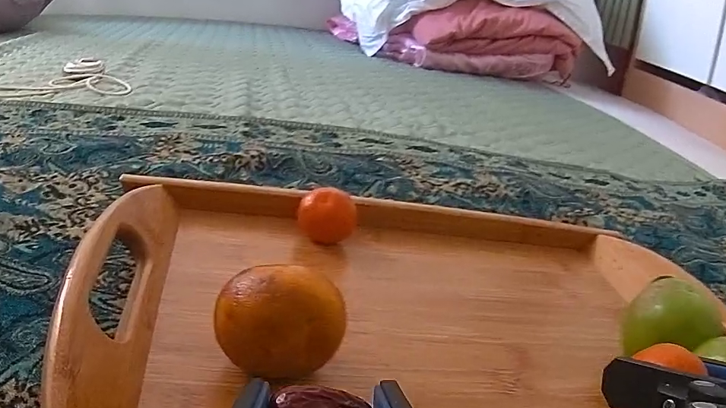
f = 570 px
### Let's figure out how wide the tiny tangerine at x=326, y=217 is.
3.6 centimetres

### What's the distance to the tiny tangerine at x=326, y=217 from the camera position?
33.6 centimetres

